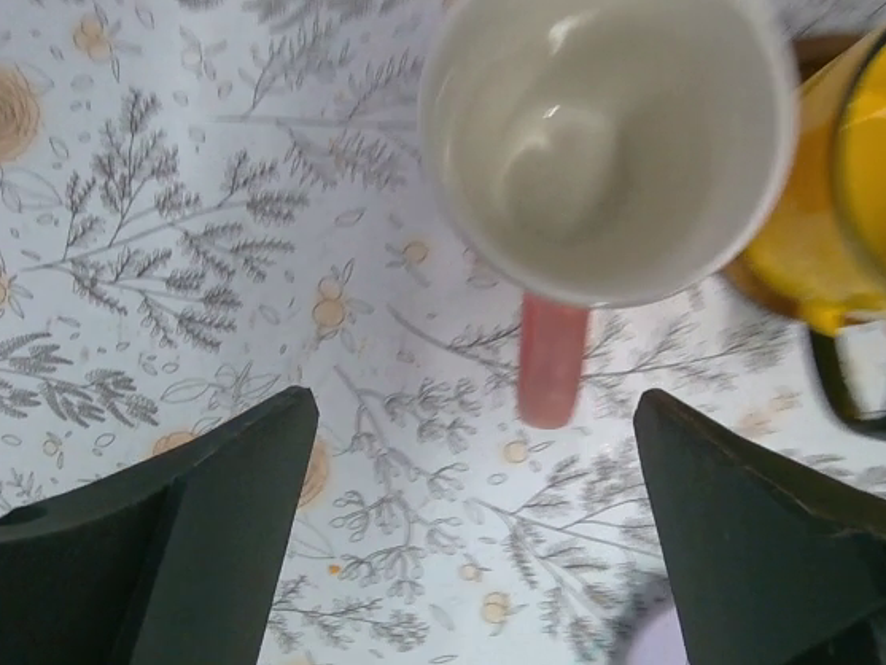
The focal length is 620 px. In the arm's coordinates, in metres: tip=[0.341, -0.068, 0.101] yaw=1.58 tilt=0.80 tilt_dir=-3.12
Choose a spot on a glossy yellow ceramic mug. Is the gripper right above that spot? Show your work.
Glossy yellow ceramic mug: at (878, 231)
Where the gripper would land: (481, 352)
Error right in the picture: about 0.146 m
Error up in the picture: about 0.047 m
Picture right, in the arm's axes = (cos(yaw), sin(yaw)) = (cos(1.58), sin(1.58)) = (-0.009, 1.000)
Picture up, in the arm's axes = (-sin(yaw), cos(yaw)) = (-1.000, -0.009)
Move = error right * picture right + error up * picture up = 0.146 * (-0.009, 1.000) + 0.047 * (-1.000, -0.009) = (-0.048, 0.146) m
New position = tip + move = (0.341, -0.068) + (-0.048, 0.146) = (0.293, 0.078) m
Length of the move = sqrt((-0.048)^2 + 0.146^2) = 0.154 m
Lined up (within 0.02 m)? 0.154 >= 0.02, so no
